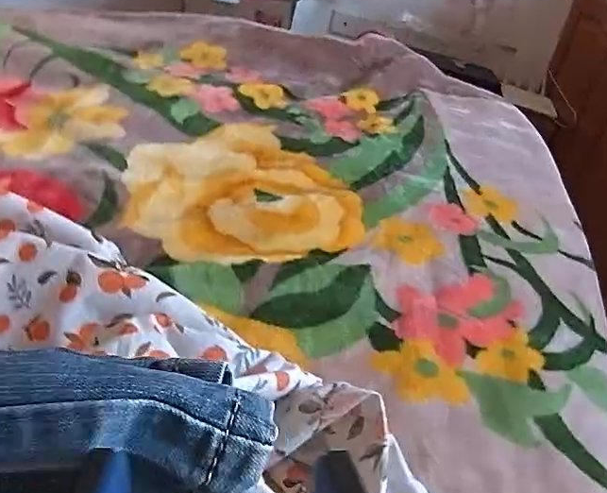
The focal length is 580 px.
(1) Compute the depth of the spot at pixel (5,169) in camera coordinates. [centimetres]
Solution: 65.0
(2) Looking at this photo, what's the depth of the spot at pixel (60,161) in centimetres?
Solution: 68.2
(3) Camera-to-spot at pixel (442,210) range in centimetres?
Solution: 72.8
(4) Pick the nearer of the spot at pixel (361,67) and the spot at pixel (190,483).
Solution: spot at pixel (190,483)
